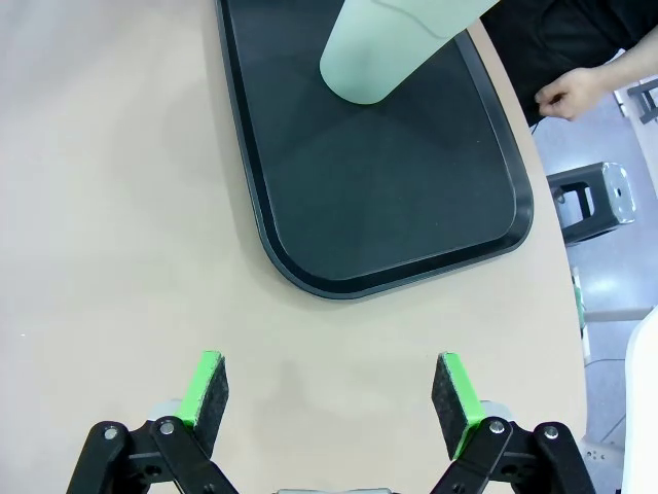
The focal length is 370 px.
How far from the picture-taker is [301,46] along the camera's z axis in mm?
290

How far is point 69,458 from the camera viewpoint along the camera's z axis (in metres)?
0.191

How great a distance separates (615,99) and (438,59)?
9.380ft

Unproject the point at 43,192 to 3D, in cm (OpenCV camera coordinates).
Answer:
(-21.1, -4.6, 21.3)

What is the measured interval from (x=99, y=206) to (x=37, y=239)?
0.182 feet

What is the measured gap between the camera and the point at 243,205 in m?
0.259

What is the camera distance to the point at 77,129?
0.227 m

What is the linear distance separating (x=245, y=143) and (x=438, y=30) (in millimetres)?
154

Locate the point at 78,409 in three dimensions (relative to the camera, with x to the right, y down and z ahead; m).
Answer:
(-0.175, 0.107, 0.201)

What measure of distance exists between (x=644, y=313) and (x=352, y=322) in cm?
154.5

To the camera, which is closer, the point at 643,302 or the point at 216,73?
the point at 216,73

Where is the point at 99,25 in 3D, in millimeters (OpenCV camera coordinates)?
(-206, -205, 238)

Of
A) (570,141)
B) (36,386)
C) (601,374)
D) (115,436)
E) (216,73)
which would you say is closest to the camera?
(115,436)

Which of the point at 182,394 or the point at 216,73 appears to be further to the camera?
the point at 216,73

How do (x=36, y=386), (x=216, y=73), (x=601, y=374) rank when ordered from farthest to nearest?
(x=601, y=374), (x=216, y=73), (x=36, y=386)

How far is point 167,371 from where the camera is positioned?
0.743 feet

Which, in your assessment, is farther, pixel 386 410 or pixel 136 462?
pixel 386 410

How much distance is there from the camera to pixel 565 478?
6.3 centimetres

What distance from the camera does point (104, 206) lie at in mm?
228

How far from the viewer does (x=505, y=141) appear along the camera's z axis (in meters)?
0.339

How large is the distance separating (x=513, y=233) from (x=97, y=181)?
1.183 feet

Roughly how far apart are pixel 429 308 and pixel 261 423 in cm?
15.8

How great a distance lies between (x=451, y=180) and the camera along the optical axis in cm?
31.5
